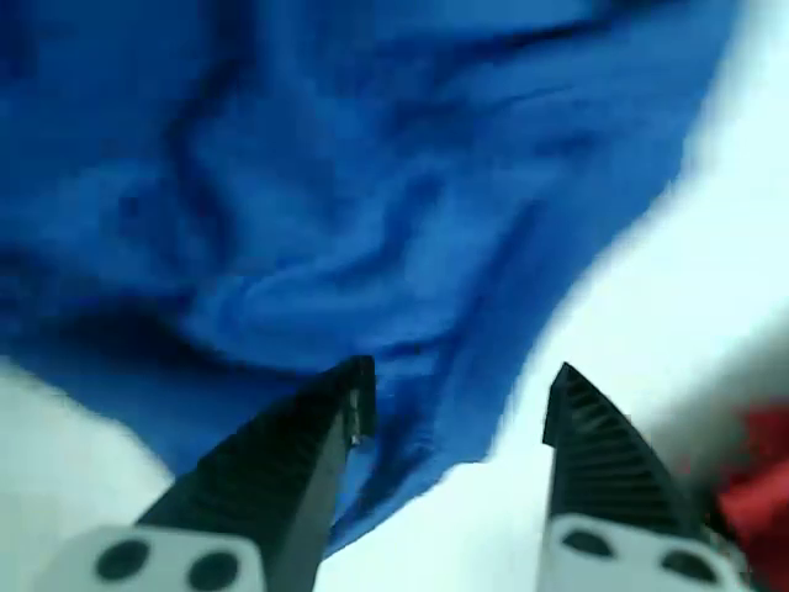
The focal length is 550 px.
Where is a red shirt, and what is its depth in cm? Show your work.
Pixel: (752, 495)
Opposite edges: (752, 408), (752, 566)
Span in pixels = 566 − 408 = 158 px
True span ≈ 4.8 cm
Distance from the camera = focal length × true span / span in pixels = 550 × 4.8 / 158 = 16.7 cm
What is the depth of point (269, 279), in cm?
16.7
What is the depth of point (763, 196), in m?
0.180
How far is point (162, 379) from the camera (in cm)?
16.8
